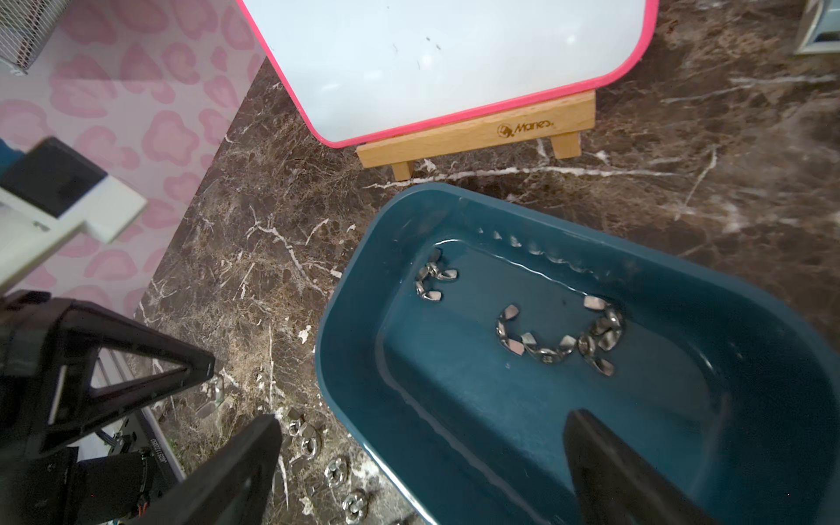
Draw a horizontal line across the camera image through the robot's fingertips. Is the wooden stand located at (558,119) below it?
no
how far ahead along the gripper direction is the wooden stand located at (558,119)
~152 mm
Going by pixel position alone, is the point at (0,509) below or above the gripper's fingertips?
below
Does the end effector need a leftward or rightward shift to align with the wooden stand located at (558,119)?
right
